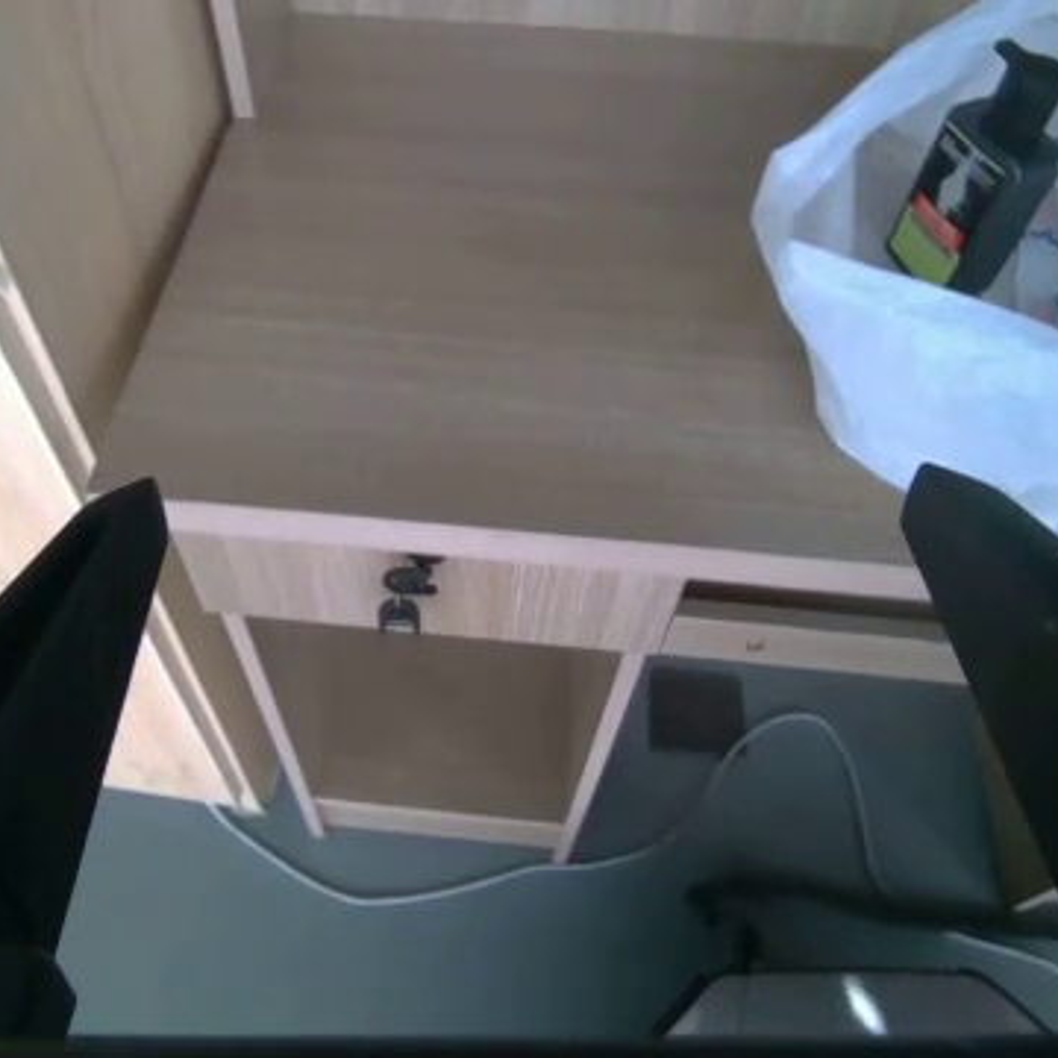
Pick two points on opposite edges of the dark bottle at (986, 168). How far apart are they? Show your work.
Physical size: about 6.4 cm
Edges: (934, 142), (1042, 196)
Size in the image = sqrt((1042 - 934)^2 + (196 - 142)^2) = 121 px
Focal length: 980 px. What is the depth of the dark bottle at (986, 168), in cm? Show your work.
Depth = focal length * physical size / size in the image = 980 * 6.4 / 121 = 51.8 cm
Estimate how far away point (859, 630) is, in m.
0.580
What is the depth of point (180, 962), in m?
1.045
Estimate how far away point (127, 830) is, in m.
1.127
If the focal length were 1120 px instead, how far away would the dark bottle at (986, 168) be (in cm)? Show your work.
Depth = focal length * physical size / size in the image = 1120 * 6.4 / 121 = 59.2 cm
